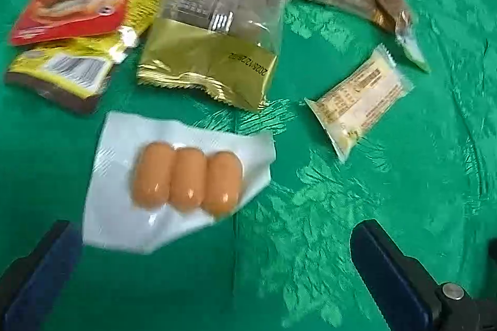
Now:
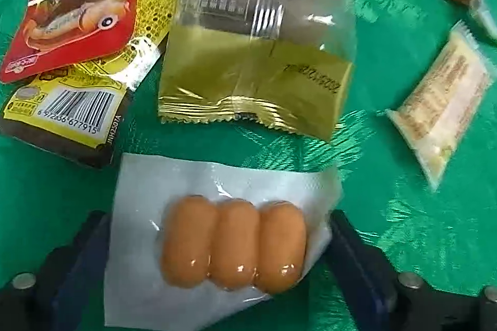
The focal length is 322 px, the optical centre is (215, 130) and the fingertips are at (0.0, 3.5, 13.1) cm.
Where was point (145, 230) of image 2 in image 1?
[121, 165]
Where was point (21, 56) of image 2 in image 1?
[30, 27]
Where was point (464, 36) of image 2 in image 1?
[383, 55]
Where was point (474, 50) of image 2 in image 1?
[391, 67]
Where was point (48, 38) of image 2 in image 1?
[54, 16]
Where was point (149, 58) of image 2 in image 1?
[132, 43]
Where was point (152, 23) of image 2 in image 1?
[137, 17]
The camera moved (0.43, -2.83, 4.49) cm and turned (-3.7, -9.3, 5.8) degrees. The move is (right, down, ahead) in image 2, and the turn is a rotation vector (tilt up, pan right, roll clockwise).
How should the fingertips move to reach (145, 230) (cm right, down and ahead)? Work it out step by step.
Match in image 1: (121, 165)
Lens distortion: small
Without the rotation = (121, 165) rotated by (3.7, 9.3, -5.8) degrees = (179, 150)
Parallax in y = 150 - 230 = -80 px
Pixels from centre = 150 - 130 = 20 px
Depth = (focal length × move down - pixels from centre × move ahead) / parallax = (322 × (-2.83) - 20 × 4.49) / (-80) = (-911.26 - 89.8) / (-80) = -1001.06 / (-80) = 12.5 cm
Right of the camera ≈ -2.8 cm
Down from the camera ≈ 4.1 cm
From the fingertips = (right, down, depth) - fingertips = (-2.8, 4.1, 12.5) - (0.0, 3.5, 13.1) = (-2.8, 0.6, -0.6) cm
Would the fingertips close on that exact spot? maybe
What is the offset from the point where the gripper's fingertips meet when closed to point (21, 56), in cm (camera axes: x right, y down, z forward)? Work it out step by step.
Match in image 1: (30, 27)
Lens distortion: too large to triangulate
Depth ≈ 13.8 cm
Right of the camera ≈ -9.7 cm
Down from the camera ≈ -3.7 cm
From the fingertips = (right, down, depth) - fingertips = (-9.7, -3.7, 13.8) - (0.0, 3.5, 13.1) = (-9.7, -7.2, 0.7) cm
Would the fingertips close on that exact spot? no
